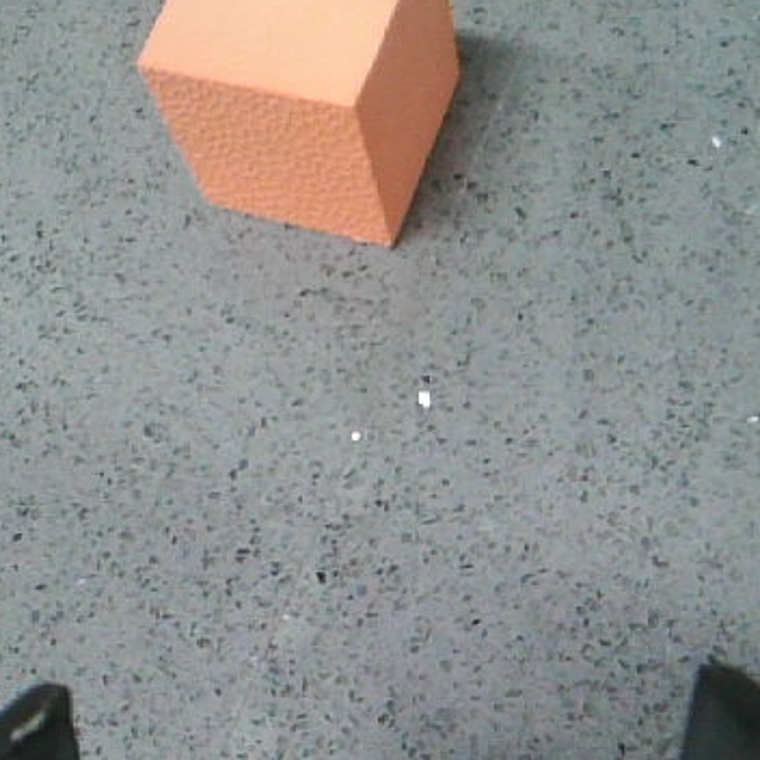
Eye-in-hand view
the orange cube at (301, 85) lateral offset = Left: 2.3 cm
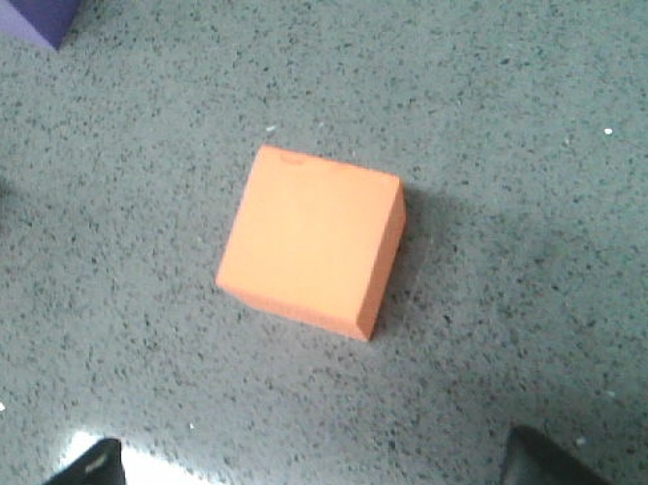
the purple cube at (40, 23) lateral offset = Left: 14.5 cm
